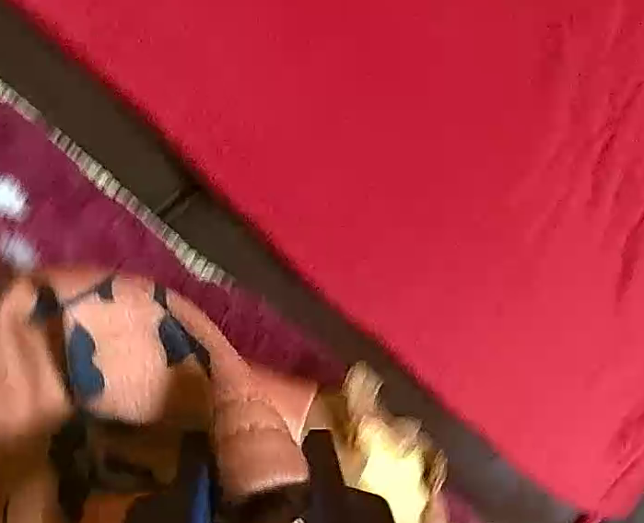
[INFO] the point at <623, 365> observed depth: 0.482 m
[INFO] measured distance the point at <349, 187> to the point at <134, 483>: 0.194 m
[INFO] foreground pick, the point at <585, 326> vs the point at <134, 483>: the point at <134, 483>
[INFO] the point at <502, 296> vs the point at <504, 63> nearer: the point at <504, 63>
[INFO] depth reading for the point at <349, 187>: 0.289 m
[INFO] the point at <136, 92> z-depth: 0.223 m
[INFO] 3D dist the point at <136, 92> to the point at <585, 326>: 0.382 m
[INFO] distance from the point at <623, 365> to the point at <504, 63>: 0.330 m
